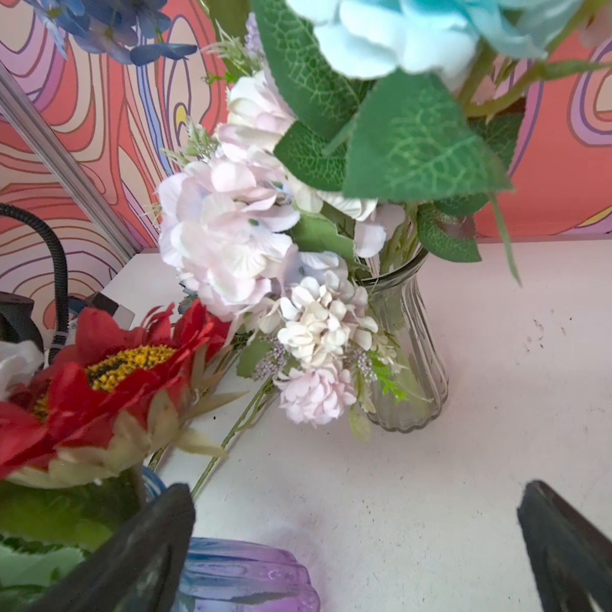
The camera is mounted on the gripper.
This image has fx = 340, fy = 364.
Q1. If you packed items into a bag while scanning the picture left to right, would the leaf at pixel (320,169) go in after the red gerbera at pixel (105,379)?
A1. yes

Q2. Shifting my gaze from the leaf at pixel (320,169) to the red gerbera at pixel (105,379) in this shot, do my eyes move left or right?
A2. left

